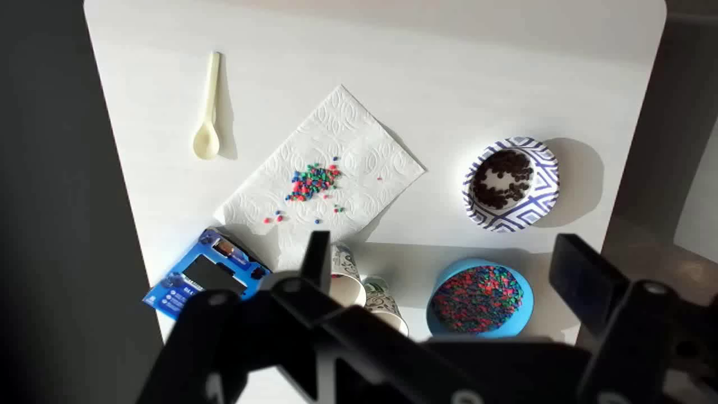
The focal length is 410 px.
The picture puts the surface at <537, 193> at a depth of six hundred forty millimetres.
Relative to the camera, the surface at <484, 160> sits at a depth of five hundred eighty-nine millimetres.
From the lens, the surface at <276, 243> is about six hundred sixty-four millimetres away.
